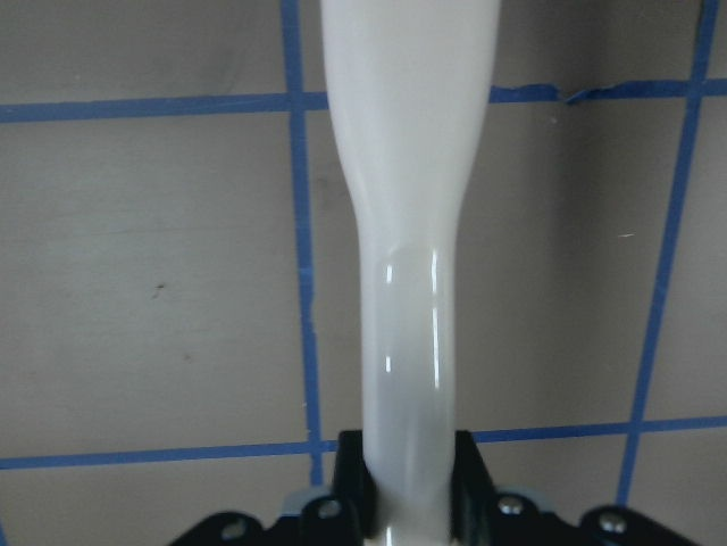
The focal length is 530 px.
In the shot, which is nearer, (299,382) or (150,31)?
(150,31)

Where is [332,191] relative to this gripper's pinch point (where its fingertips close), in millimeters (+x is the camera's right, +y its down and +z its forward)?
(-34, -108, 163)

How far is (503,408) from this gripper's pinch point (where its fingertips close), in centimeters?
24.3

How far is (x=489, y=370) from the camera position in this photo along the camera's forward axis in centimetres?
37.1

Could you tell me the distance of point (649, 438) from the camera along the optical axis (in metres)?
0.398

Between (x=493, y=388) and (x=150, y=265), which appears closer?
(x=150, y=265)

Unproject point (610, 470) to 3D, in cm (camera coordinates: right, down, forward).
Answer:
(18.6, 15.6, 40.6)

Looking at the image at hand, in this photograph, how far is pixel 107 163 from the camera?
311 millimetres

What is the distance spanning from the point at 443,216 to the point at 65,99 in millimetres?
271

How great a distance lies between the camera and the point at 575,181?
328 millimetres

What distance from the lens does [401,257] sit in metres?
0.124

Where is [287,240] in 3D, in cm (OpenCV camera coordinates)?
(-5.2, -1.8, 33.2)

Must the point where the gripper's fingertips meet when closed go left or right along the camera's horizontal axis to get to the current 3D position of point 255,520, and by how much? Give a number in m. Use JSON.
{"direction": "left", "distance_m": 0.035}

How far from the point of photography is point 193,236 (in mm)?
328

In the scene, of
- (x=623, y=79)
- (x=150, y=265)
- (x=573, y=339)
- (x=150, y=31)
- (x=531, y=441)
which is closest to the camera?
(x=150, y=31)

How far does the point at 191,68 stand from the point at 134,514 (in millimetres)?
327

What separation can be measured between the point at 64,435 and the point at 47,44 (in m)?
0.259

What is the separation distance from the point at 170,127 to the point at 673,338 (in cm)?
36.0

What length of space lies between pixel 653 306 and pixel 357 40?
32.3 cm

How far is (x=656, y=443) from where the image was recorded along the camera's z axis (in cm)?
40.0

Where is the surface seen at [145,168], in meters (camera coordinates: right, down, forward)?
(-0.134, -0.060, 0.313)

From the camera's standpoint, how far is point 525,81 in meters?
0.307

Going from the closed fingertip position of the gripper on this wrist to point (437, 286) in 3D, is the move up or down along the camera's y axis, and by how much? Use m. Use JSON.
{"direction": "up", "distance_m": 0.056}

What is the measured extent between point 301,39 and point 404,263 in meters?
0.216

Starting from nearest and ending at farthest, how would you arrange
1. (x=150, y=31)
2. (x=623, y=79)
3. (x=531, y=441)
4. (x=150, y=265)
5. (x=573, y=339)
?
(x=150, y=31)
(x=623, y=79)
(x=150, y=265)
(x=573, y=339)
(x=531, y=441)

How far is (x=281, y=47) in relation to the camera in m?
0.294
